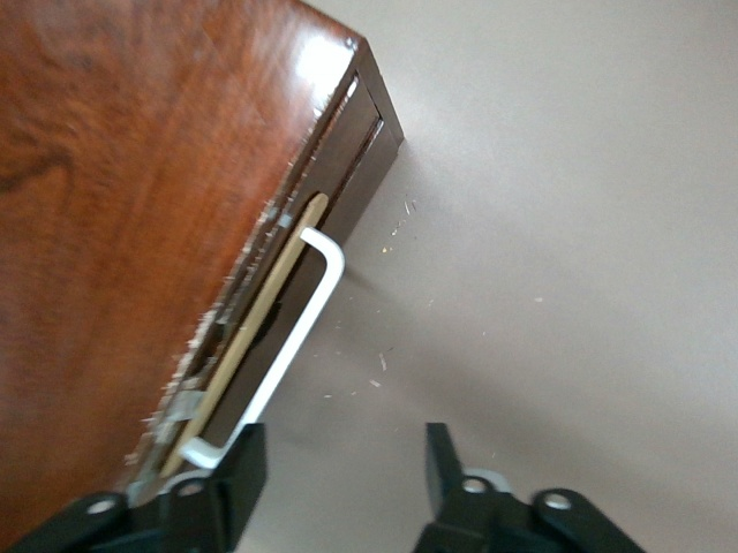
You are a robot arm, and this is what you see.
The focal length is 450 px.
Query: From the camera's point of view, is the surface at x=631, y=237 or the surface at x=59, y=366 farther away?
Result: My answer is the surface at x=631, y=237.
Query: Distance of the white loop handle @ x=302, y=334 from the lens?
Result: About 25.9 cm.
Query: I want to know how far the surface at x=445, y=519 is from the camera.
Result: Somewhere near 9.9 cm.
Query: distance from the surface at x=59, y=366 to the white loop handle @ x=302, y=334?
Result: About 12.5 cm apart.
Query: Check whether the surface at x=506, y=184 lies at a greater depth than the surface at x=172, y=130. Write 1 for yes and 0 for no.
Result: 1
